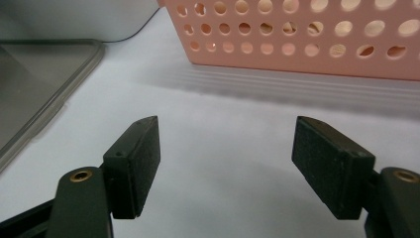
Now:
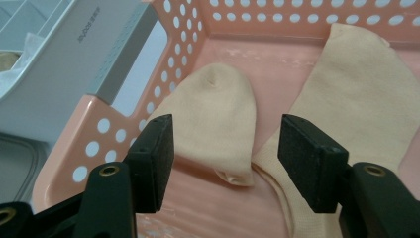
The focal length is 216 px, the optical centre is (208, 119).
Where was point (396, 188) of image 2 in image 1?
on the gripper
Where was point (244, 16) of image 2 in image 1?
out of view
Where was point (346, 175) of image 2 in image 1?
on the gripper
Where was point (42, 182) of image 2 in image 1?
out of view
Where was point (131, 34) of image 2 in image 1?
out of view
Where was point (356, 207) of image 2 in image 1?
on the gripper
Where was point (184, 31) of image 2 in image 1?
out of view
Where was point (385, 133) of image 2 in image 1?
out of view
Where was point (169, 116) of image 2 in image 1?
on the gripper
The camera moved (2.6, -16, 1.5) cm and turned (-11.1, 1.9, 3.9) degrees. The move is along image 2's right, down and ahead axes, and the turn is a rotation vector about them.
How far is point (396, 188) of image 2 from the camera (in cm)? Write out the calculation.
Match in image 1: it moves with the camera, so can't triangulate
Estimated depth ≈ 5.9 cm
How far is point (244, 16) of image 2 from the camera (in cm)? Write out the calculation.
Match in image 1: out of view, so can't triangulate
Estimated depth ≈ 20.7 cm
